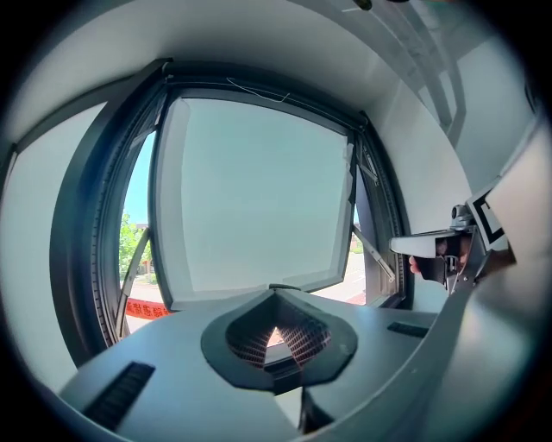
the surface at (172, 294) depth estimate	14.0 in
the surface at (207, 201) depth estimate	15.0 in
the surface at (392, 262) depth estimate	15.5 in
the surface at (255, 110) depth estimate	15.5 in
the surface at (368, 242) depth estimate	19.9 in
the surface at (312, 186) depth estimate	20.3 in
